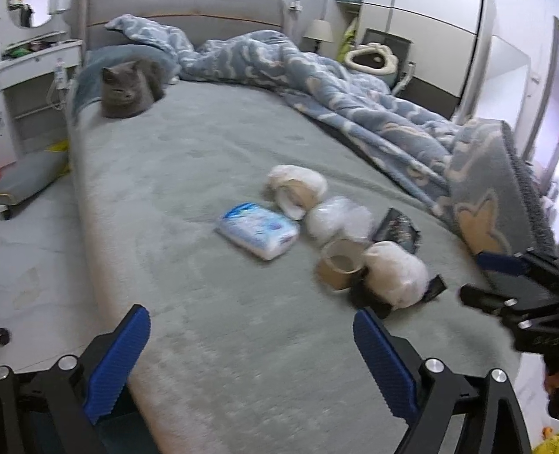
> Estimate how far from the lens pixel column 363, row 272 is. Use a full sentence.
The distance between the lens and pixel column 363, row 272 is 23.1 centimetres.
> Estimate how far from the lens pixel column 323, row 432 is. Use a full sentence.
The distance between the lens and pixel column 323, row 432 is 14.0 centimetres.
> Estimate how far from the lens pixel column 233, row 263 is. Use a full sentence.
The distance between the lens and pixel column 233, row 263 is 24.7 centimetres.
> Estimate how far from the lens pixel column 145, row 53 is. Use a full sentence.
The distance between the lens and pixel column 145, row 53 is 76.3 centimetres.
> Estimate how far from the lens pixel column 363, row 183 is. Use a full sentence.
The distance between the lens and pixel column 363, row 183 is 42.1 centimetres.
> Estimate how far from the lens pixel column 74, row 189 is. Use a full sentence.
The distance between the lens and pixel column 74, row 189 is 92.6 centimetres.
